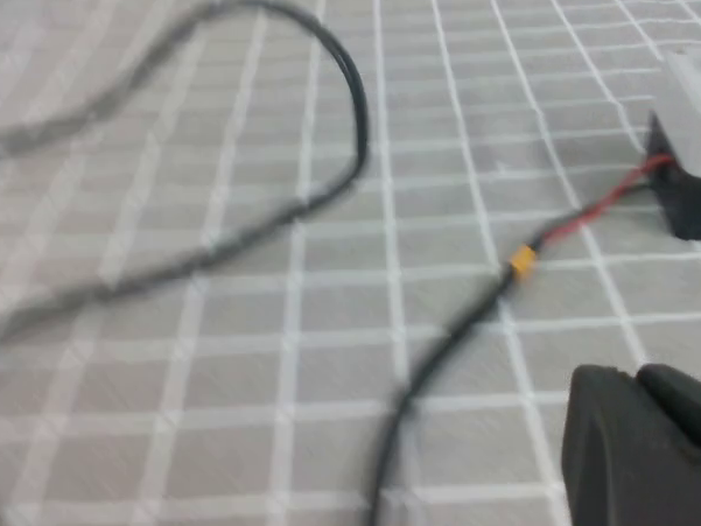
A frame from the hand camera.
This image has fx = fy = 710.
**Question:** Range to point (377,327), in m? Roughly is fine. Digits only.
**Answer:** 0.32

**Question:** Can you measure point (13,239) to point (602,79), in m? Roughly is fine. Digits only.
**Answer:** 0.38

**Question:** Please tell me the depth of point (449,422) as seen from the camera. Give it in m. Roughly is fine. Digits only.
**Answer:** 0.27

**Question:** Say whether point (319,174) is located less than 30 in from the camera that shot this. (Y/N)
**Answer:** Y

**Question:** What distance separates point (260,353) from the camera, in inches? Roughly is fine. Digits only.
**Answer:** 12

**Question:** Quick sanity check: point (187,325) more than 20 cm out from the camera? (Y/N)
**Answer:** Y

